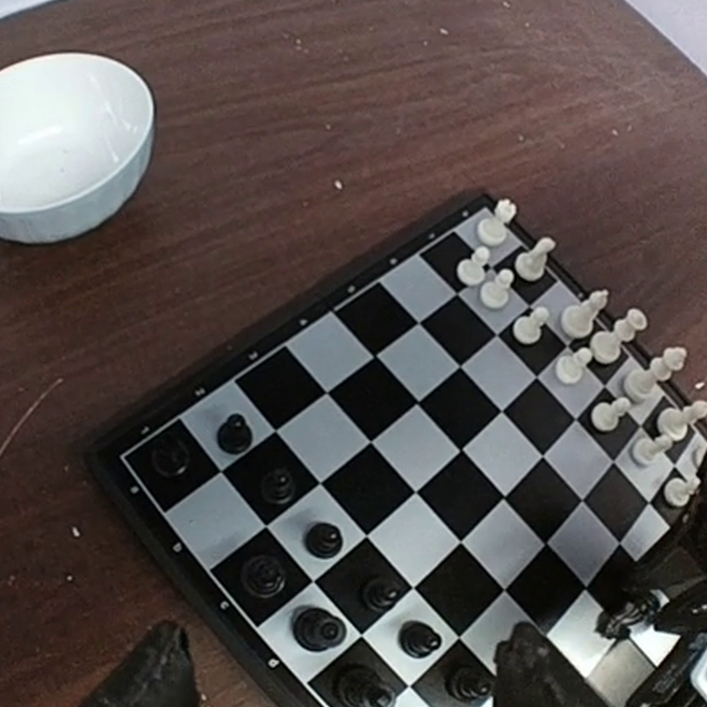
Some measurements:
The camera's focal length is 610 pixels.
In the left-right direction, the white bowl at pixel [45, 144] is displaced from the claw by 7.1 inches left.
Straight-line range from the fingertips to the black chessman at pixel [362, 691]: 6.4 inches.
Straight-line range from the fingertips to the black pawn at pixel [317, 628]: 6.2 inches.
Projected onto the approach axis, the distance from the fingertips to the white bowl comes to 10.8 inches.
The horizontal offset in the image from the tool tip to the board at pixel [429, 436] is 1.6 inches right.
